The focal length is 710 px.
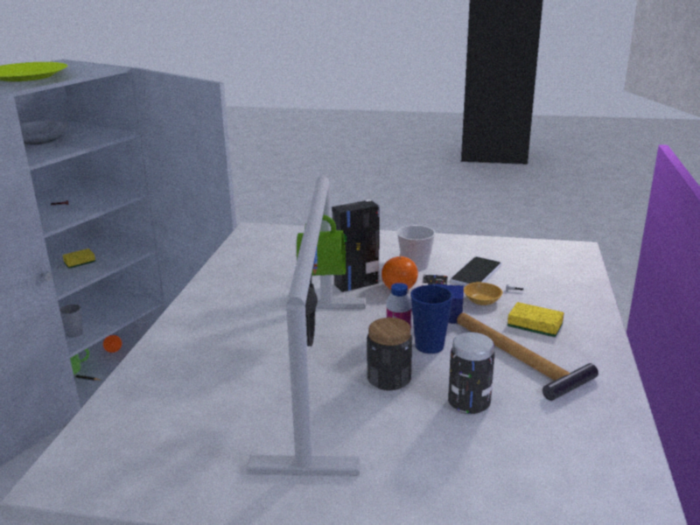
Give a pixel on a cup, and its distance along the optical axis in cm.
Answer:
[416, 247], 157.0 cm

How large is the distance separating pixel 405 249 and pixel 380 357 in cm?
46.3

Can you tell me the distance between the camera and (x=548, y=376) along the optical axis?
1217 millimetres

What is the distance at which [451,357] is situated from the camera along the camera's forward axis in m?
1.11

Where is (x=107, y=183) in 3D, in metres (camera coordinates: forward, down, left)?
(2.355, -0.261, 0.800)

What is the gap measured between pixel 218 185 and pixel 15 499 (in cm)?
117.8

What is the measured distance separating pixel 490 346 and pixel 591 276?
1.885 ft

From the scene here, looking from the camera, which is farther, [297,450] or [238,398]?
[238,398]

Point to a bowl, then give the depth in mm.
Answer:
(483, 293), 1493 mm

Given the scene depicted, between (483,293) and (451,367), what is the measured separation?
1.318ft

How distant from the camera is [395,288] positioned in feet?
4.30

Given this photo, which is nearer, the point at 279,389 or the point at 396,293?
the point at 279,389

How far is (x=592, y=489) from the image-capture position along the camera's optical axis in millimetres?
980

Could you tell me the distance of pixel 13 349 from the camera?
1.95 meters

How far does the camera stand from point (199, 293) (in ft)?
5.00

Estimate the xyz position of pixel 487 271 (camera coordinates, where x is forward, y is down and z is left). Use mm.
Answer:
(1581, 20, -305)

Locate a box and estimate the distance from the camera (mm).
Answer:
(359, 244), 1491 mm

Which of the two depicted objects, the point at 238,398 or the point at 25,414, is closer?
the point at 238,398

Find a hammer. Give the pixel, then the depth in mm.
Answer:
[535, 360], 1233 mm

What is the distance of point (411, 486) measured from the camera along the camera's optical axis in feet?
3.25

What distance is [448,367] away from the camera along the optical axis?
4.124 feet
